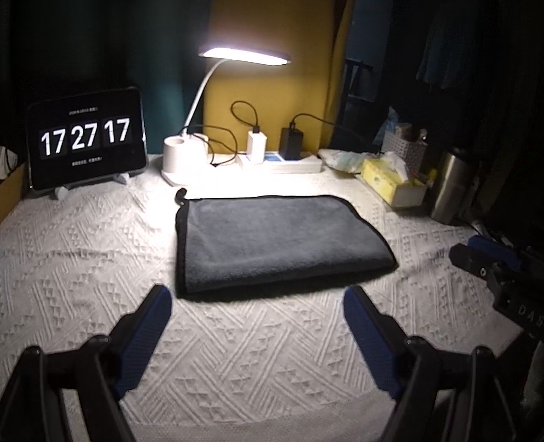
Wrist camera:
Camera-to-point at (460,259) range? 167 mm
Distance from the point at (435,65) to the point at (199,239)? 2136 mm
Which of these two is further from the camera: the point at (443,80), the point at (142,176)? the point at (443,80)
